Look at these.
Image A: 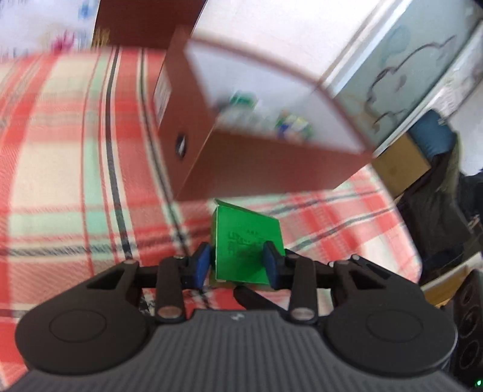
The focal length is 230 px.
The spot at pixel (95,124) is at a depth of 0.214 m.
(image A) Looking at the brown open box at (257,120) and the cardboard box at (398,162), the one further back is the cardboard box.
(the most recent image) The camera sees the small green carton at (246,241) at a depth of 0.156 m.
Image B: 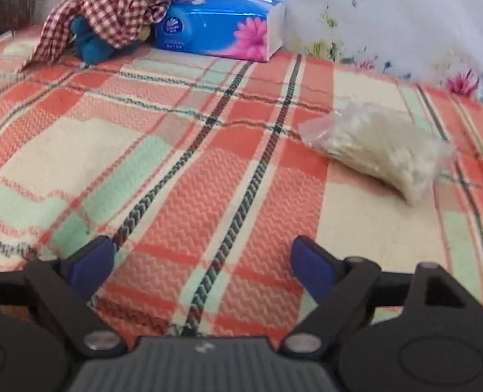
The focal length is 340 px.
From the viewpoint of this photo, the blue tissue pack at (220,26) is 0.323 m away.
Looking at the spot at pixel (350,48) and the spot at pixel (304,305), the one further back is the spot at pixel (350,48).
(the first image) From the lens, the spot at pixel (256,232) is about 0.165 m away.
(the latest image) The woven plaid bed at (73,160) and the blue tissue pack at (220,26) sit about 0.223 m from each other.
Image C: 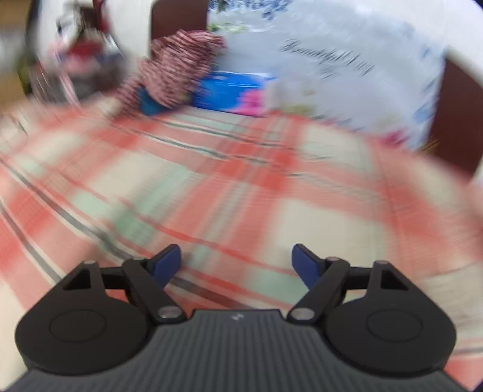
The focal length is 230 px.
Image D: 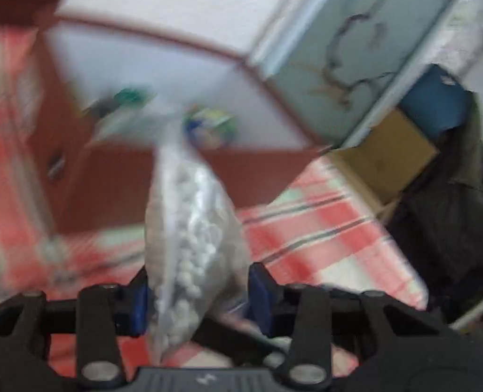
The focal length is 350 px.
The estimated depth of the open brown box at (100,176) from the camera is 0.203 m.
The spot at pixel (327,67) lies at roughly 1.011 m from the camera.
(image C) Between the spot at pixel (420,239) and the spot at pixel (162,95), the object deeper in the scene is the spot at pixel (162,95).
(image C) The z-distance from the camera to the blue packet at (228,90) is 0.339 m.
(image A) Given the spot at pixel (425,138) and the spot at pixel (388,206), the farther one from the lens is the spot at pixel (425,138).
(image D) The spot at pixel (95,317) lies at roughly 0.078 m from the camera.
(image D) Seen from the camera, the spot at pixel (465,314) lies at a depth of 1.377 m.
